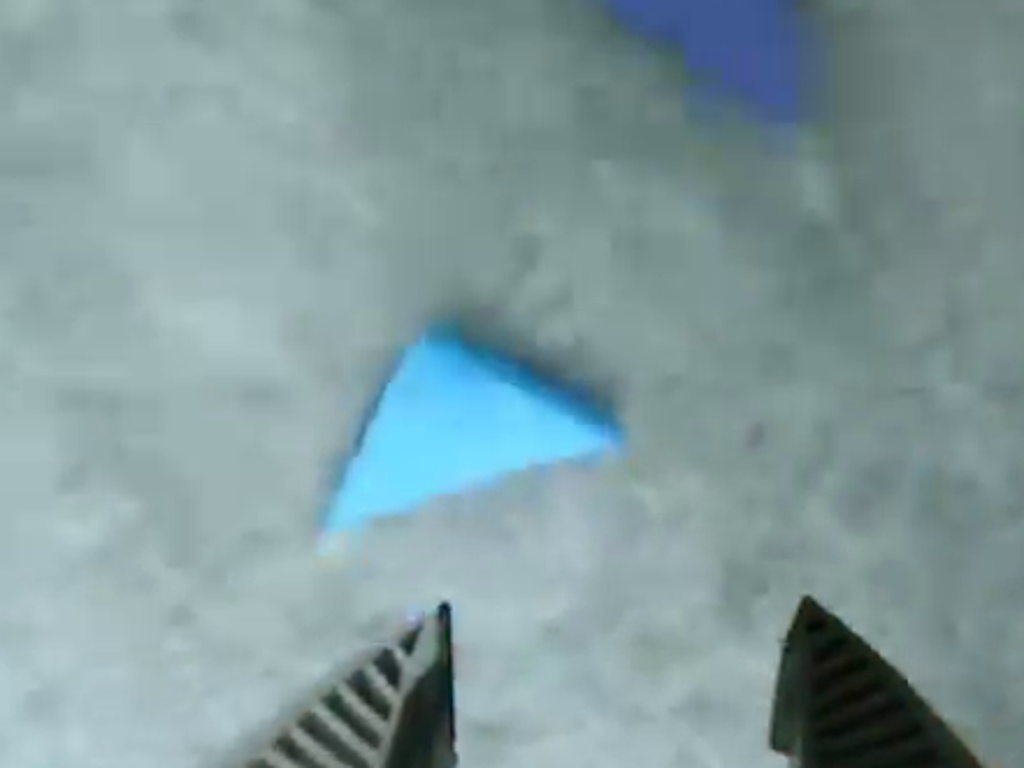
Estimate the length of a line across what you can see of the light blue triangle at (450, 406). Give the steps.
Physical size ~ 2.6 cm
Opposite edges: (426, 327), (474, 485)
Apparent size = sqrt((474 - 426)**2 + (485 - 327)**2) = 165 px
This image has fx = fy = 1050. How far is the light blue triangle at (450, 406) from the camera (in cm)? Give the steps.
Depth = focal length * physical size / apparent size = 1050 * 2.6 / 165 = 16.5 cm
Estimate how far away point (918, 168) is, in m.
0.155
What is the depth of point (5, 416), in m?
0.163
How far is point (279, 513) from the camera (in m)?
0.171
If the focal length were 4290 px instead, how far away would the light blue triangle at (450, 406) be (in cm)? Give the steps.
Depth = focal length * physical size / apparent size = 4290 * 2.6 / 165 = 67.6 cm
